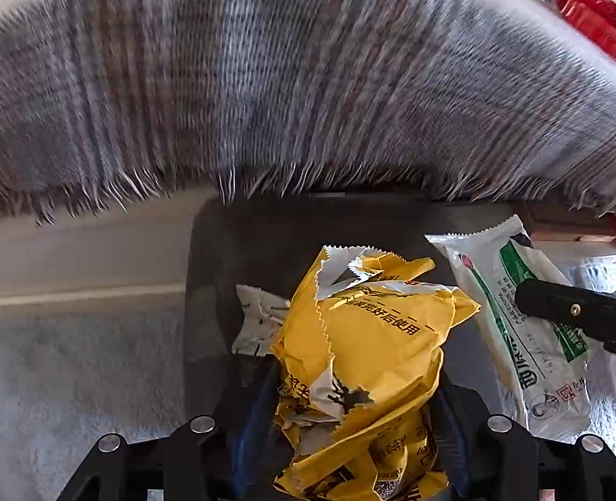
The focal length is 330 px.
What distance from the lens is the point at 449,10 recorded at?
0.109 meters

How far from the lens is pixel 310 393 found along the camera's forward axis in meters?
0.078

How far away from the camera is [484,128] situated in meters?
0.177

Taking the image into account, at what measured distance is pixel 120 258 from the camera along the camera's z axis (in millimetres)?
338

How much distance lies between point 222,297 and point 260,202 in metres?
0.070

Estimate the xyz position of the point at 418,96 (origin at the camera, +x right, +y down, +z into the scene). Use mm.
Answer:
(56, -83, 154)

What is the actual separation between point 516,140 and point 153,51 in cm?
22.4

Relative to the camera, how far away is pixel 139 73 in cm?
11.9

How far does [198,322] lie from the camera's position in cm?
18.1

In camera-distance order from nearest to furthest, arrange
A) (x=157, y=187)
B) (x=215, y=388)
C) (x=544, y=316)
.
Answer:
1. (x=544, y=316)
2. (x=215, y=388)
3. (x=157, y=187)

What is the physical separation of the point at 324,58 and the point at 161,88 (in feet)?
0.247

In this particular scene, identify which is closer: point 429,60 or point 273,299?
point 429,60

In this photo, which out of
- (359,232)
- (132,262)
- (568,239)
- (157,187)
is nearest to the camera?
(157,187)

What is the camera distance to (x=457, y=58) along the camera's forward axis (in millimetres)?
131

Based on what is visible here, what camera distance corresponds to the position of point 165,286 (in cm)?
38.3

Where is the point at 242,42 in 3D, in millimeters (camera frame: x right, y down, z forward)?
(-30, -88, 118)

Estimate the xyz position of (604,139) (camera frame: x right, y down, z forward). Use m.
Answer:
(0.241, -0.103, 0.180)

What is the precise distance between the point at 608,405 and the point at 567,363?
620 millimetres

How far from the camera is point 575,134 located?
0.588ft

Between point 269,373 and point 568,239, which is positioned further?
point 568,239

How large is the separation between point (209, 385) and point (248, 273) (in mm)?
71

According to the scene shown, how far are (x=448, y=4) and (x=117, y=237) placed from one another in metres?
0.344

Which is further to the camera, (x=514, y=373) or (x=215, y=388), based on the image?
(x=215, y=388)
